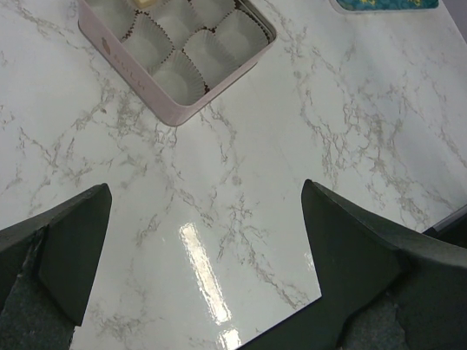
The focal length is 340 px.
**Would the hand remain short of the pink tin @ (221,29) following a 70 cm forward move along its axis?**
No.

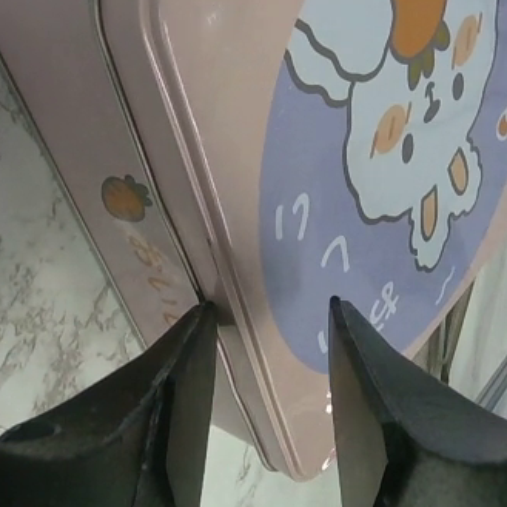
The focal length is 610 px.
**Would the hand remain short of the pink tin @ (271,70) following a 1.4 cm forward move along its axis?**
Yes.

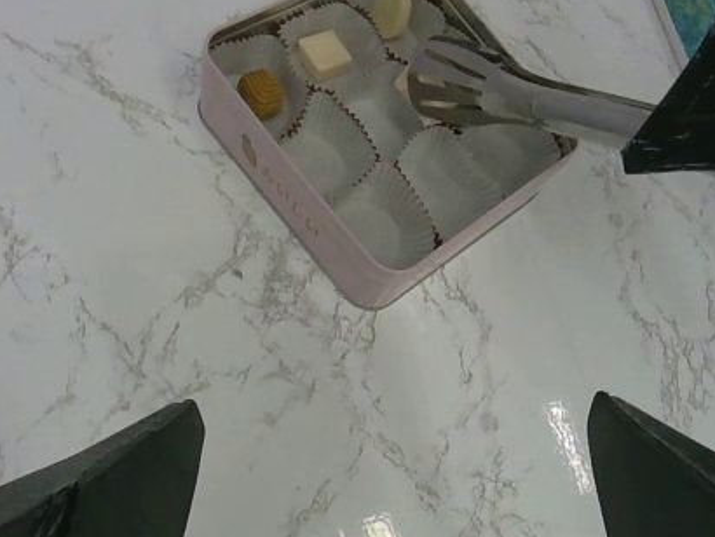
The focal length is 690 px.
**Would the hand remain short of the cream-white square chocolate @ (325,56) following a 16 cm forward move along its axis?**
Yes.

